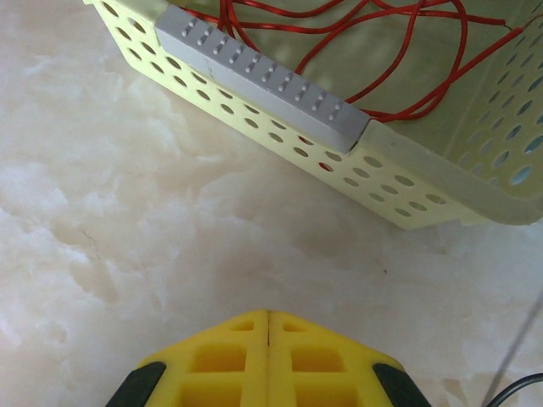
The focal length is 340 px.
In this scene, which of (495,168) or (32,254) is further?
(32,254)

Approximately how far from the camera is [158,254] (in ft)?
0.570

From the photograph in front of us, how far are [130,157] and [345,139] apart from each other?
12.7 cm

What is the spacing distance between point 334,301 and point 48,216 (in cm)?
15.7

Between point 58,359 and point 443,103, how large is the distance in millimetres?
254

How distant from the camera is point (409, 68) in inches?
8.21

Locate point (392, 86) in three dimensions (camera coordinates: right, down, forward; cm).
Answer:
(7.8, -7.4, 20.5)

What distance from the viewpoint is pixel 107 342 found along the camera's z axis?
0.530 feet

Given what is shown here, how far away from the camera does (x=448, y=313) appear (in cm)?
17.8

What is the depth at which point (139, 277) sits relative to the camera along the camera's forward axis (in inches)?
6.70

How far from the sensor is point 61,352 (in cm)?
15.9

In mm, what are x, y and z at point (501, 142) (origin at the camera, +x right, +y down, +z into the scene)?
(106, -29, 148)

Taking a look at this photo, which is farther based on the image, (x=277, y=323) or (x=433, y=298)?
(x=433, y=298)

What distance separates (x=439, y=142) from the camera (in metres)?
0.198

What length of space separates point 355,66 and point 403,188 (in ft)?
0.340

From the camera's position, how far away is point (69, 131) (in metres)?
0.187

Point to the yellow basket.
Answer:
(407, 182)

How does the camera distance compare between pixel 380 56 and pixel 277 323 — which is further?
pixel 380 56
